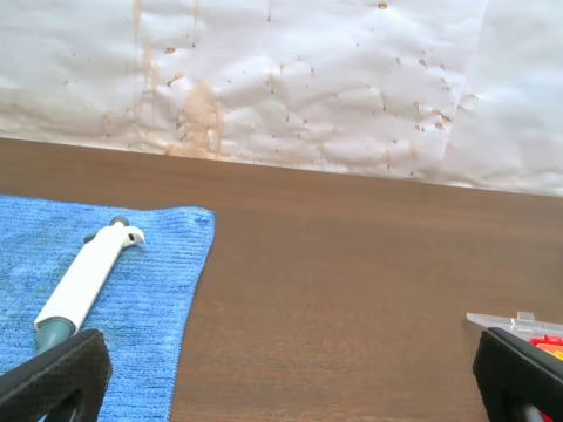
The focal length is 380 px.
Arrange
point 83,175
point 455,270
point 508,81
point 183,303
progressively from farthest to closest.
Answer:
1. point 508,81
2. point 83,175
3. point 455,270
4. point 183,303

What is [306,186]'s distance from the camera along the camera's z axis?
22.05 inches

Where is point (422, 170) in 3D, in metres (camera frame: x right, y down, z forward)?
(0.230, -0.066, 0.618)

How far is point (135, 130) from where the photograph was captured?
1.948 ft

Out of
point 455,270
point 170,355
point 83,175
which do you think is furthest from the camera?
point 83,175

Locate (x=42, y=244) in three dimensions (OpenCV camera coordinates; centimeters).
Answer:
(-23.7, 3.3, 37.5)

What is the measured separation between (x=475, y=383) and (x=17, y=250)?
16.73 inches

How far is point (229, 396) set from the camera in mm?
262

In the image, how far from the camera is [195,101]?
0.573 m

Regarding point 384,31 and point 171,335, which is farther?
point 384,31

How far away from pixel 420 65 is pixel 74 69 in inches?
19.87

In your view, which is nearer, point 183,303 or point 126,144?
point 183,303

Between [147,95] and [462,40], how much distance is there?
464mm

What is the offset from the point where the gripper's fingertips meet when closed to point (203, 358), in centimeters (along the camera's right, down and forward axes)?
(-5.9, 7.5, 19.0)

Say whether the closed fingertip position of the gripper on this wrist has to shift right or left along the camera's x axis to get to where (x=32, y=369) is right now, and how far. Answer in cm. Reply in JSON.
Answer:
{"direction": "left", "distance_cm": 5.1}

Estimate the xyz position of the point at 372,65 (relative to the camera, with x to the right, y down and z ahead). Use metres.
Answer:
(0.131, -0.210, 0.547)

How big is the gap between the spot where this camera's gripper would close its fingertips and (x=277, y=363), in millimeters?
209

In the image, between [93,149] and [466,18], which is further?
[93,149]

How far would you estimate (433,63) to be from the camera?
1.789ft

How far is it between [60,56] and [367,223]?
0.497m

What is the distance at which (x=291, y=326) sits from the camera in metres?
0.325

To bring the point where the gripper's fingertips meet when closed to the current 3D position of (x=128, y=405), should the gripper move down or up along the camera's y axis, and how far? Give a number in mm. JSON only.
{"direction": "down", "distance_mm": 91}

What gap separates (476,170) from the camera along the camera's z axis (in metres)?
0.619

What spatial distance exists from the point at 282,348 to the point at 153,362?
0.098 m

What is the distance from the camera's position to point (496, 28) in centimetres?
52.6

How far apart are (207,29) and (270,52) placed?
93 mm

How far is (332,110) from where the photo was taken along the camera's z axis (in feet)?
1.893
